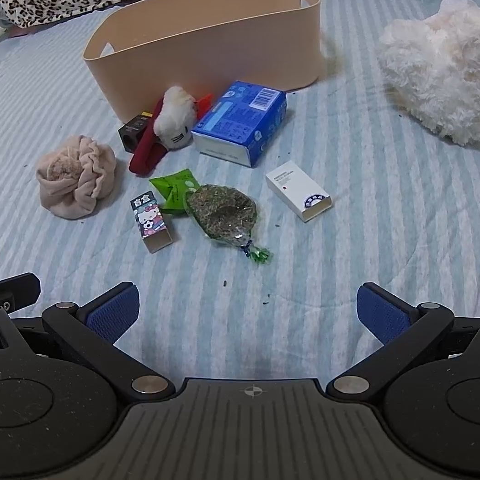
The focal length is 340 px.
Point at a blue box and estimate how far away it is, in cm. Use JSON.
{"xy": [241, 124], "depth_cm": 33.5}
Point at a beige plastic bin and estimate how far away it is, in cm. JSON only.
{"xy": [209, 46], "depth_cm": 34.3}
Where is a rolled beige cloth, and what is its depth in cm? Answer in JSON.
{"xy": [77, 178], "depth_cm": 32.0}
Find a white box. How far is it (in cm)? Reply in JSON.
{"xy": [298, 194], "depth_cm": 29.6}
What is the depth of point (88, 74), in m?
0.533
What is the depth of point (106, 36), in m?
0.430
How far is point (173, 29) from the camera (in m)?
0.496
